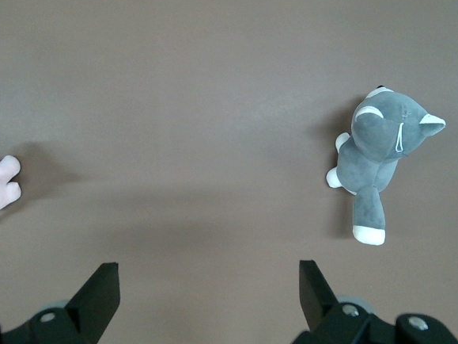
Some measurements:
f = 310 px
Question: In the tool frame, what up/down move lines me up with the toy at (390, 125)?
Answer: 2.7 in up

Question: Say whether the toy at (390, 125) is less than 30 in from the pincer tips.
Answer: yep

